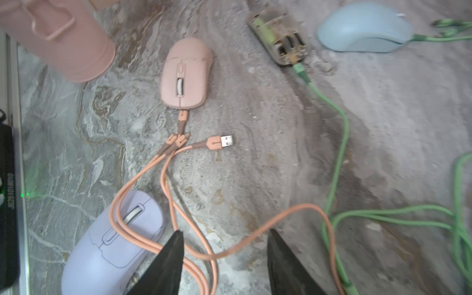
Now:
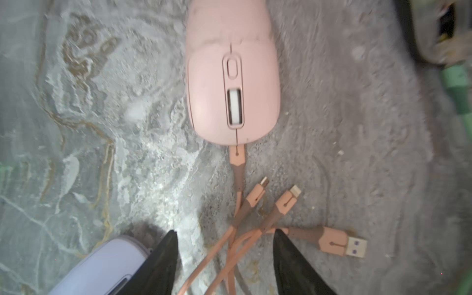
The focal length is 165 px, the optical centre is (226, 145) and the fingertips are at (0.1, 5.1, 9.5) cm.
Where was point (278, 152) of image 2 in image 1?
[220, 125]
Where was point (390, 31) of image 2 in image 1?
[264, 57]
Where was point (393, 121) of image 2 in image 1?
[278, 95]
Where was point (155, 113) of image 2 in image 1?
[148, 123]
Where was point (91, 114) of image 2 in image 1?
[110, 133]
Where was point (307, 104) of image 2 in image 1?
[231, 99]
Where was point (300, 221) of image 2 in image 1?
[241, 159]
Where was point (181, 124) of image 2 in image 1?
[163, 125]
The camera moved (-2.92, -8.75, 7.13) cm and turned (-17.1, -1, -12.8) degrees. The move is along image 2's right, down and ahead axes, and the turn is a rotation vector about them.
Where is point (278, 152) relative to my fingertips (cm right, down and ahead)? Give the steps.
In image 1: (220, 125)
Lens distortion: small
Corrected for the turn = (220, 125) rotated by (17.1, 1, 12.8) degrees = (233, 71)
Shift in y = 71 − 152 = -81 px
Pixels from centre = 71 − 145 = -74 px
Depth = (focal length × move down − pixels from centre × move ahead) / shift = (165 × (-8.75) − (-74) × 7.13) / (-81) = (-1443.75 − (-527.62)) / (-81) = -916.13 / (-81) = 11.3 cm
Right of the camera = (x − centre x) × depth / focal length = (278 − 226) × 11.3 / 165 = 3.6 cm
Down from the camera = (y − centre y) × depth / focal length = (152 − 145) × 11.3 / 165 = 0.5 cm
Offset = (right, down, depth) − fingertips = (3.6, 0.5, 11.3) − (0.1, 5.1, 9.5) = (3.5, -4.6, 1.8) cm
Between the fingers? no
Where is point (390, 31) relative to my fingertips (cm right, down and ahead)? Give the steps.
In image 1: (264, 57)
Lens distortion: small
Corrected for the turn = (264, 57) rotated by (17.1, 1, 12.8) degrees = (306, -6)
Shift in x = 306 − 390 = -84 px
Pixels from centre = 306 − 226 = 80 px
Depth = (focal length × move right − pixels from centre × move ahead) / shift = (165 × (-2.92) − 80 × 7.13) / (-84) = (-481.8 − 570.4) / (-84) = -1052.2 / (-84) = 12.5 cm
Right of the camera ≈ 12.5 cm
Down from the camera ≈ -8.0 cm
Offset = (right, down, depth) − fingertips = (12.5, -8.0, 12.5) − (0.1, 5.1, 9.5) = (12.4, -13.1, 3.0) cm
Between the fingers? no
